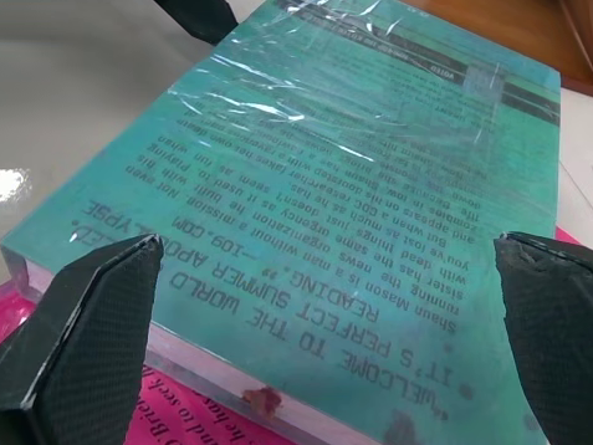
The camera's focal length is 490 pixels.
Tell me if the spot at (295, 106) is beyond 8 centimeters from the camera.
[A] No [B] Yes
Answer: B
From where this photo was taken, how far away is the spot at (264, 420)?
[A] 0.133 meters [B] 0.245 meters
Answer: A
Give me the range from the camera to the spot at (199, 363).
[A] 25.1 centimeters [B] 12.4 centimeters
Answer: B
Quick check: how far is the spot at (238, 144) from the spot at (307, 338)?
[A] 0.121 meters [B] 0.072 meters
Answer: B
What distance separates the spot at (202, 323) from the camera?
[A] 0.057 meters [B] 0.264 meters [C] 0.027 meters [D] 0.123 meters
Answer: D
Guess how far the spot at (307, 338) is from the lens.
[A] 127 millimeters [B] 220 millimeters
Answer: A
